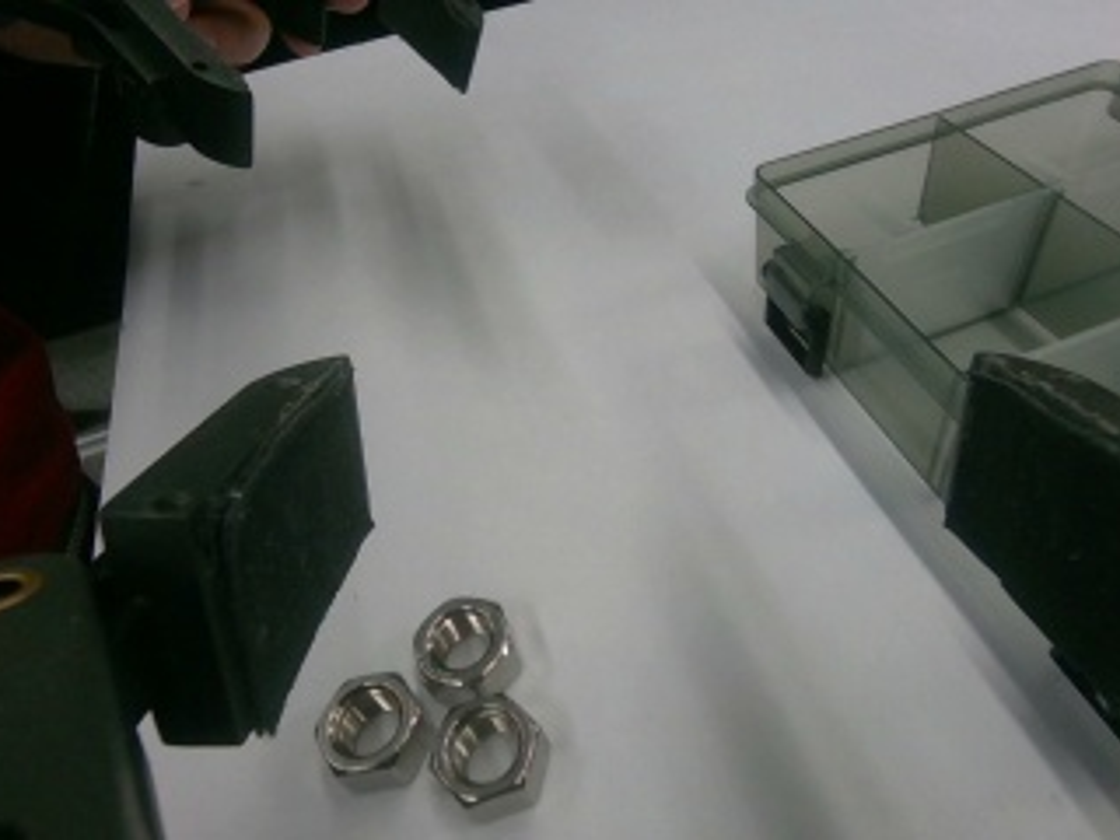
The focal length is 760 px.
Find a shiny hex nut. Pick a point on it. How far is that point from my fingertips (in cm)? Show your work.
Where the fingertips would meet: pixel (664, 464), depth ≈ 11.2 cm
Shiny hex nut: pixel (467, 663), depth ≈ 17.6 cm
Ahead = object depth - fingertip depth = 17.6 - 11.2 = 6.4 cm
Right of the fingertips ≈ -4.1 cm
Down from the fingertips ≈ 5.0 cm
Distance = √(ahead² + right² + down²) = √(6.4² + (-4.1)² + 5.0²) = 9.1 cm
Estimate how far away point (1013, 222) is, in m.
0.203
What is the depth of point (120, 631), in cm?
6.5
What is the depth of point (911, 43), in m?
0.363
